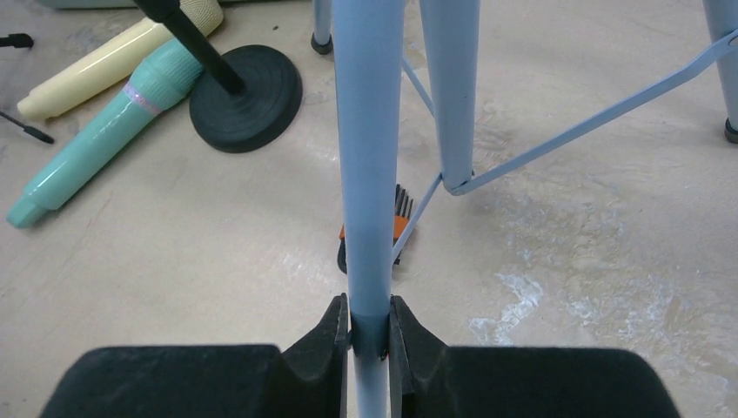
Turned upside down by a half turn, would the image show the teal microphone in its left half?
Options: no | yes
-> no
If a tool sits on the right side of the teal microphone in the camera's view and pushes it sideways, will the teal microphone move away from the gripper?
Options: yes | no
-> yes
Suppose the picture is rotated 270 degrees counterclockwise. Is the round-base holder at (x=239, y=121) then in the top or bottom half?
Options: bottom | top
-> top
